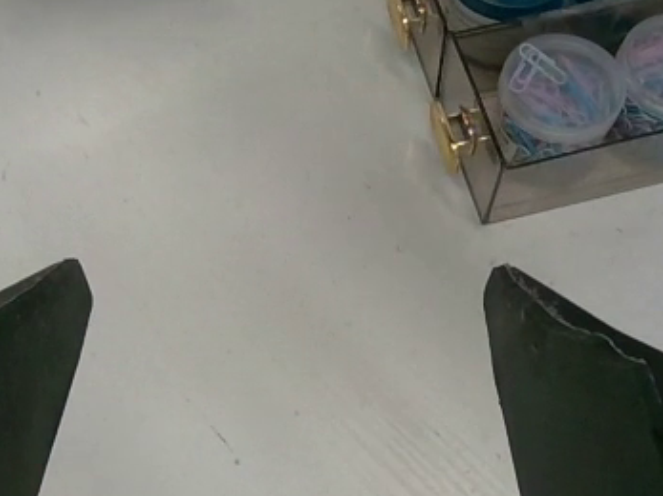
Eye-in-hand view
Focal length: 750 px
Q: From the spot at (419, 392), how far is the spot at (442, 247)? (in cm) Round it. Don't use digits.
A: Eight centimetres.
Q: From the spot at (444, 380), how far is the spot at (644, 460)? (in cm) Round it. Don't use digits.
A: Twenty-eight centimetres.
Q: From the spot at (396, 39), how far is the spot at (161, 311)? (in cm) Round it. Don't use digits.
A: Twenty-one centimetres.
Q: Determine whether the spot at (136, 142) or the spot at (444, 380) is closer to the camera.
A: The spot at (444, 380).
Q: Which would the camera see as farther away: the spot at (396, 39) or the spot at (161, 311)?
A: The spot at (396, 39).
